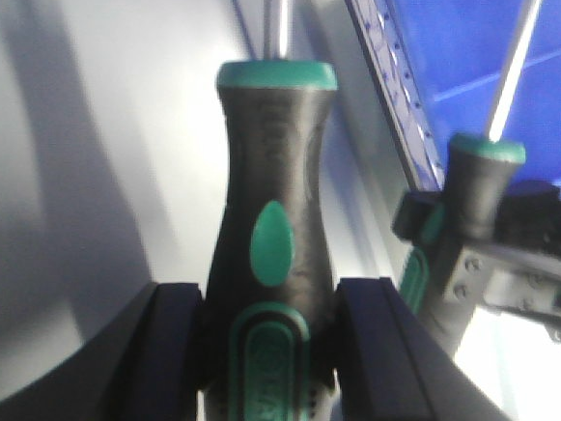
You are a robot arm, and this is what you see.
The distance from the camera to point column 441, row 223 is 17.4 cm.
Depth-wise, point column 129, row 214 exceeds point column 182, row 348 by 7.8 cm.
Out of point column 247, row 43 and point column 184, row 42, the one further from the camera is point column 247, row 43.
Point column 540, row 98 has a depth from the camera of 38.0 cm.
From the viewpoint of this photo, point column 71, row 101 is 16.1 cm away.
